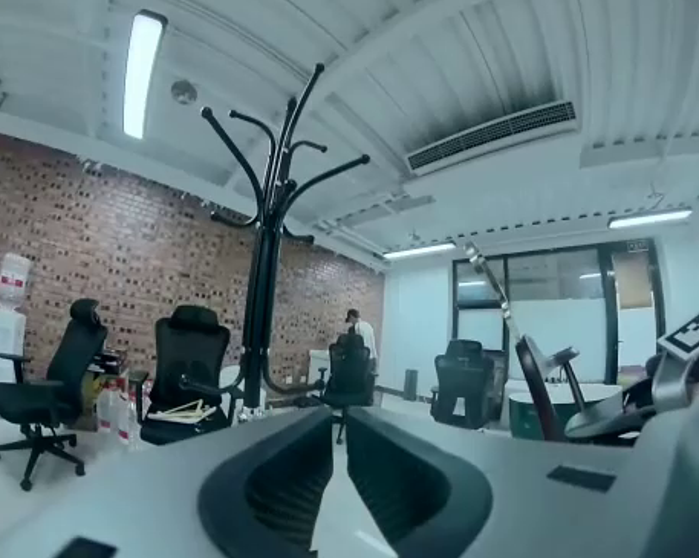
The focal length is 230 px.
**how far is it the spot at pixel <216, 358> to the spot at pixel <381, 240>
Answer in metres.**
5.27

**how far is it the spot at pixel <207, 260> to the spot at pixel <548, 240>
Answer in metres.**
7.48

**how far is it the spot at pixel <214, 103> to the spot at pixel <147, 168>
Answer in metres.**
1.72

